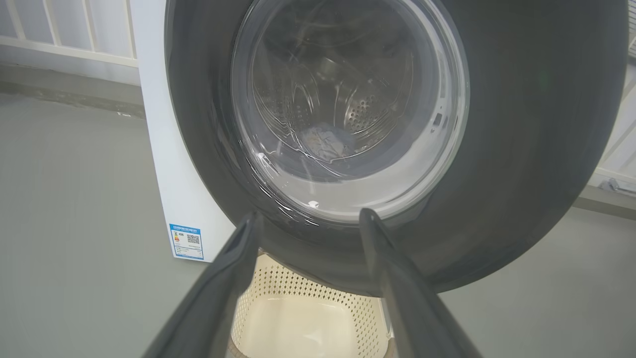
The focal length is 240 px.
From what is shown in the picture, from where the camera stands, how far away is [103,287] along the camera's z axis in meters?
0.47

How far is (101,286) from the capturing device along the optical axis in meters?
0.47

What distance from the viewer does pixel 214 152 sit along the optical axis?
0.36m

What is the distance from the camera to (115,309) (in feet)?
1.47

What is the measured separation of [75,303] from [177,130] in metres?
0.40

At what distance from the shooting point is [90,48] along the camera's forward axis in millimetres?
866

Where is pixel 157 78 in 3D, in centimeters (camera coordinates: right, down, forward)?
(-21.0, -12.5, 31.3)

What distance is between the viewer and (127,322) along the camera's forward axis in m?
0.43

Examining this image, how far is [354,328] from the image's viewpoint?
459 millimetres

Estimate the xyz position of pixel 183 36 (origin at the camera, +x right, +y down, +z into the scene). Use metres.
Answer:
(-0.156, -0.160, 0.277)

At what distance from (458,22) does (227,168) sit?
1.167 feet

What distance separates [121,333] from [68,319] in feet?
0.34

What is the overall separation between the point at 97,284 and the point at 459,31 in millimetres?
753

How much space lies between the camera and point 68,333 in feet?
1.29
